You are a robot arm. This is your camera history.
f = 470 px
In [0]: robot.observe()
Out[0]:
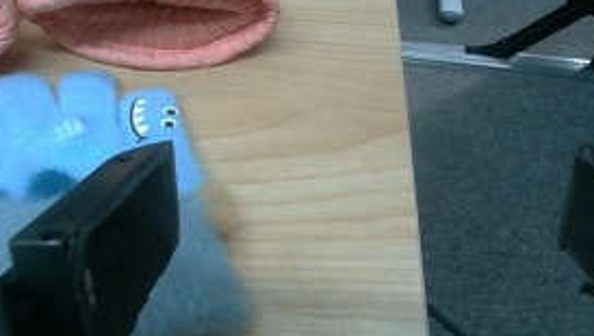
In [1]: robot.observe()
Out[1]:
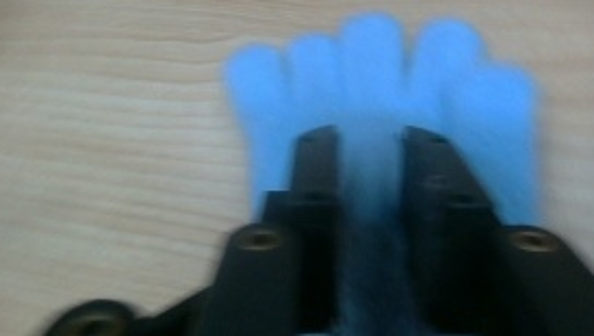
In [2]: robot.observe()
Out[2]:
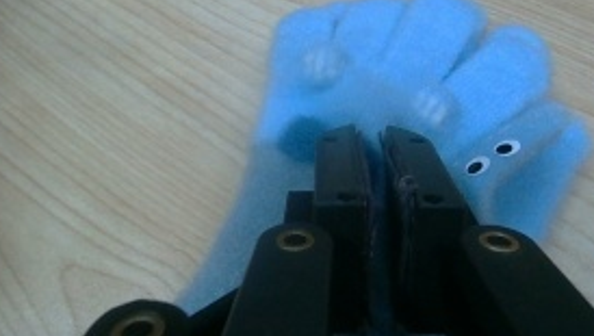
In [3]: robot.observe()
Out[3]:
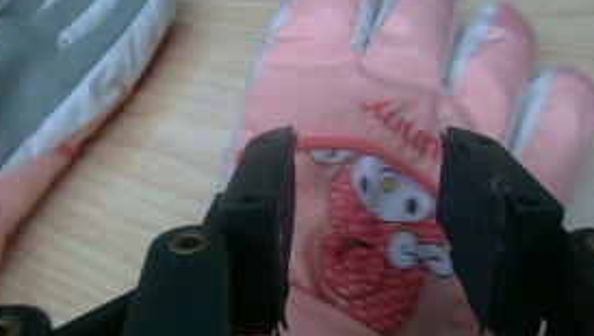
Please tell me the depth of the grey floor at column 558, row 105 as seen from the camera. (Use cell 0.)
about 1138 mm
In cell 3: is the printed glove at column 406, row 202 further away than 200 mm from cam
no
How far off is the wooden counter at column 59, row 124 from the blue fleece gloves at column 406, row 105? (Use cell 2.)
about 111 mm
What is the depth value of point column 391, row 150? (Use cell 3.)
about 132 mm
